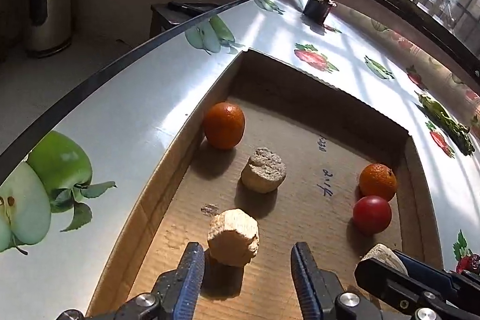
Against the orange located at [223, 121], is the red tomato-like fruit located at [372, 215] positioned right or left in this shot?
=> right
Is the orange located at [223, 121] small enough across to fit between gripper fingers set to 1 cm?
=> no
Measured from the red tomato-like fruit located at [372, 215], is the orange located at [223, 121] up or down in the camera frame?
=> up
